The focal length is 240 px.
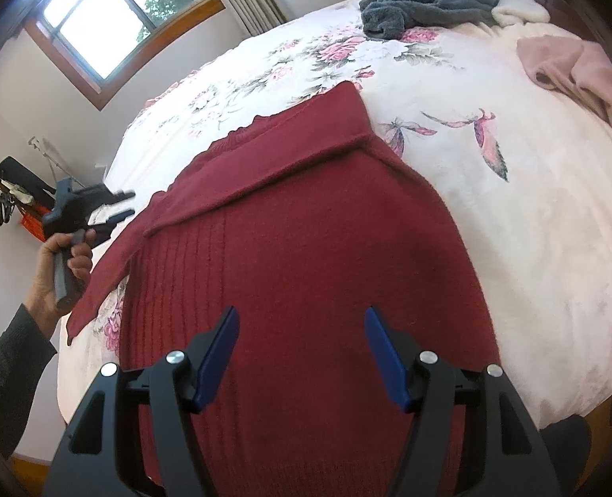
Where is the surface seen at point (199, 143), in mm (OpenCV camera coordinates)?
(-262, -261, 526)

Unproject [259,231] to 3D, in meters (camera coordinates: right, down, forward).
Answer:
(-0.053, -0.019, 0.275)

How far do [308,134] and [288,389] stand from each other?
31.5 centimetres

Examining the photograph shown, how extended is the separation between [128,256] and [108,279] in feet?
0.30

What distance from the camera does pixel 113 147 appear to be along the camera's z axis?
5.349 feet

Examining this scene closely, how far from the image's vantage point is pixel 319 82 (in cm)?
41.6

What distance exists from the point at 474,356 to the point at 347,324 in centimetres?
11.0

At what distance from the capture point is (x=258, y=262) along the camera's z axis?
0.26 metres

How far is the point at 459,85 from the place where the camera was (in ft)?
0.86

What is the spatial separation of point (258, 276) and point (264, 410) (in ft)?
0.44

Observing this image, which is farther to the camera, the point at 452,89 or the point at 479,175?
the point at 452,89

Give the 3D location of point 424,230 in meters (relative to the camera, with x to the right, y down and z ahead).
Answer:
(0.105, -0.017, 0.198)

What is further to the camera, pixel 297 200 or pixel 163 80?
pixel 163 80

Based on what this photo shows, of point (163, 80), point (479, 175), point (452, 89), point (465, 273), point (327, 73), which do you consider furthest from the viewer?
point (163, 80)

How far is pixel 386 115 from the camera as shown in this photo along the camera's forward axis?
28.5cm

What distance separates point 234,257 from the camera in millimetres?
273

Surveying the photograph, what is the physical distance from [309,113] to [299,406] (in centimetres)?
38.7

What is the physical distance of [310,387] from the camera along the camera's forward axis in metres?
0.18

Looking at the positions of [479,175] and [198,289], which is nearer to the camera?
[479,175]

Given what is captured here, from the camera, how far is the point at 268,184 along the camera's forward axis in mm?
303

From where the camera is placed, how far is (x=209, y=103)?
659 mm

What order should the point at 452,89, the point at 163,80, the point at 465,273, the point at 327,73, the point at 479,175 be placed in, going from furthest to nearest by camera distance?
the point at 163,80 > the point at 327,73 > the point at 452,89 > the point at 479,175 > the point at 465,273

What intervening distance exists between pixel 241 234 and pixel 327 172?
0.407 ft
